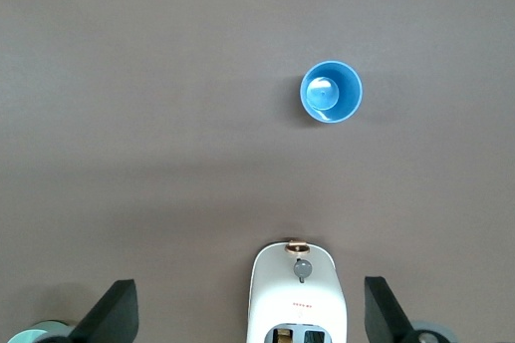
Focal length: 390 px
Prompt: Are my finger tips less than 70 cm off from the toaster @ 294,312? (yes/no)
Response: yes

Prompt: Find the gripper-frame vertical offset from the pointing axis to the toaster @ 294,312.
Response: 19.2 cm down

